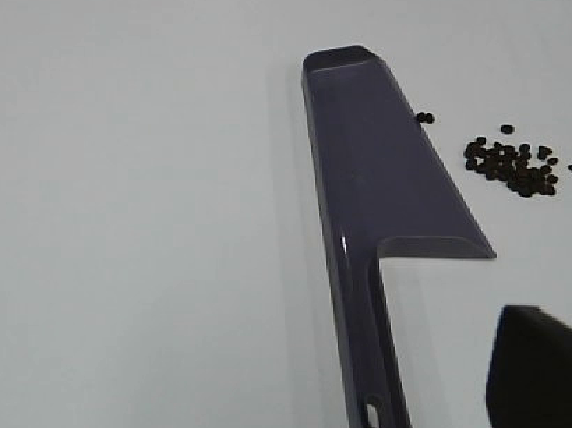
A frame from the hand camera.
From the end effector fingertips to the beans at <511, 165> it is 0.417 m.
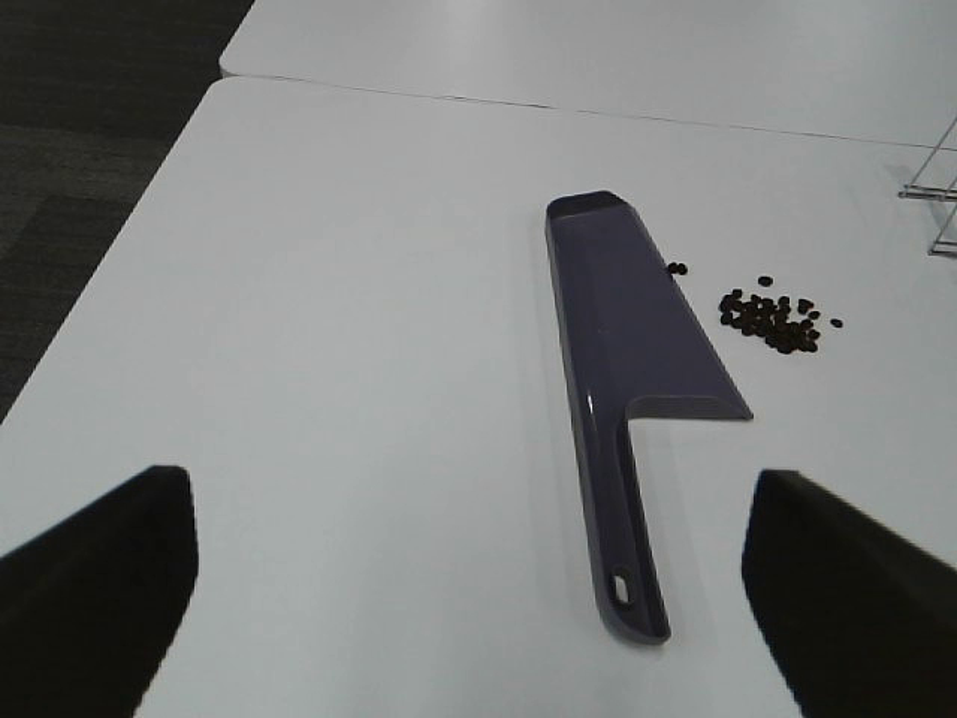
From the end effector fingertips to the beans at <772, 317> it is 0.420 m.
